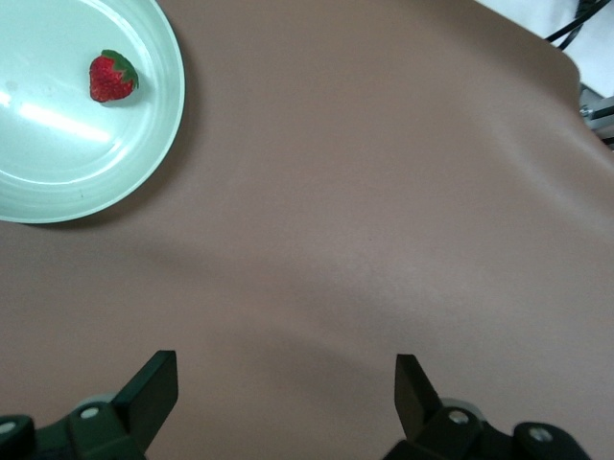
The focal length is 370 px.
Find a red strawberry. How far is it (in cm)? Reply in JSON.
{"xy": [113, 79], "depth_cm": 26.4}
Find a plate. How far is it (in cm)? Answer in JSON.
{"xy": [75, 152], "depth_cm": 27.6}
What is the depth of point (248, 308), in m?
0.310
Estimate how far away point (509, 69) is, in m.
0.352
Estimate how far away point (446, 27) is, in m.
0.338
